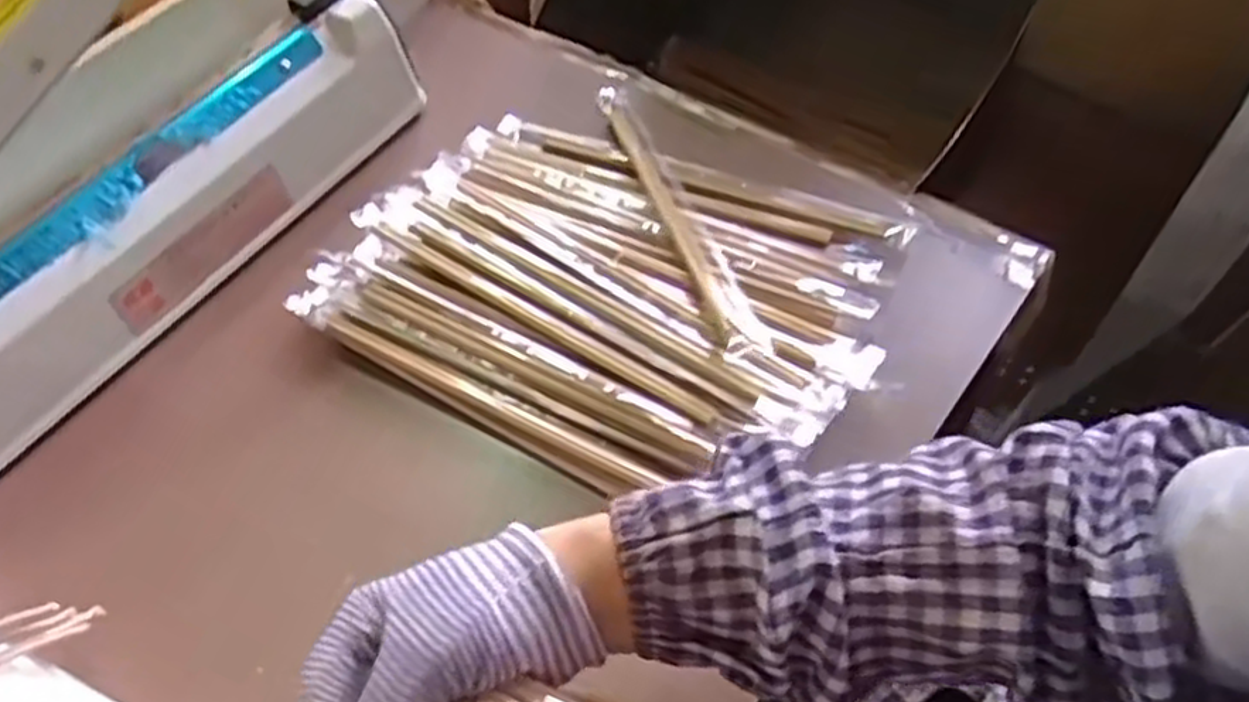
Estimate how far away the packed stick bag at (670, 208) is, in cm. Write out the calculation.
Edge pixels: (600, 94), (751, 350)
True span ≈ 18.1 cm
Span in the image = sqrt((751 - 600)^2 + (350 - 94)^2) = 297 px
Focal length ≈ 970 px
Depth = focal length * true span / span in the image = 970 * 18.1 / 297 = 59.1 cm
